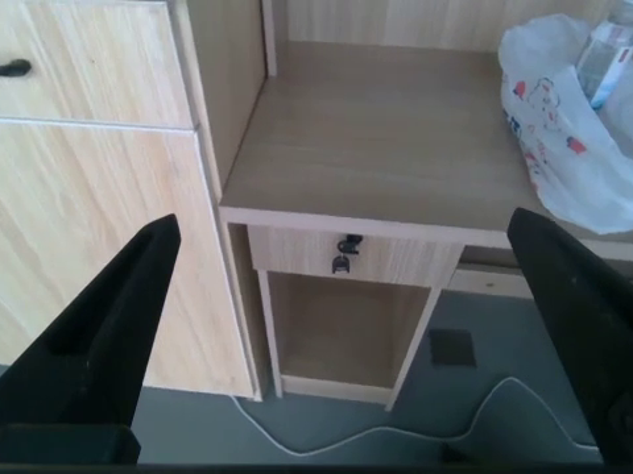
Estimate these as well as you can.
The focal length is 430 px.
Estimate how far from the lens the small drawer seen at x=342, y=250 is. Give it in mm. 581 millimeters
